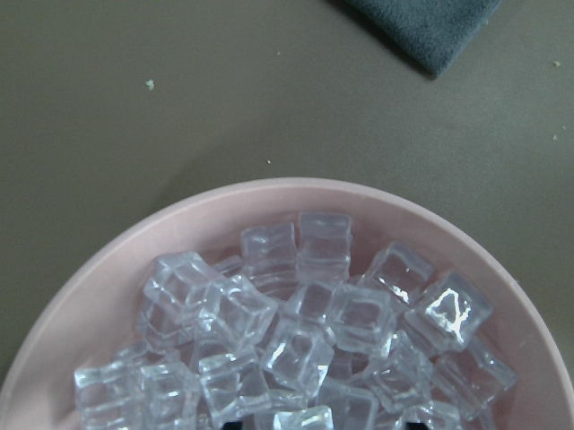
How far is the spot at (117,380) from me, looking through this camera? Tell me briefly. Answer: The spot at (117,380) sits about 16.8 centimetres away.
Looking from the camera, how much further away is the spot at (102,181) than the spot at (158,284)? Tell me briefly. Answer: 6.6 centimetres behind.
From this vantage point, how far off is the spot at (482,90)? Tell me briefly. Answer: It's roughly 25.9 centimetres from the lens.
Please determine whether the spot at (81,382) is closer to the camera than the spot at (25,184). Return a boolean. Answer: True
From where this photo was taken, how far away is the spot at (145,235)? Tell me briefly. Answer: Approximately 14.4 centimetres.
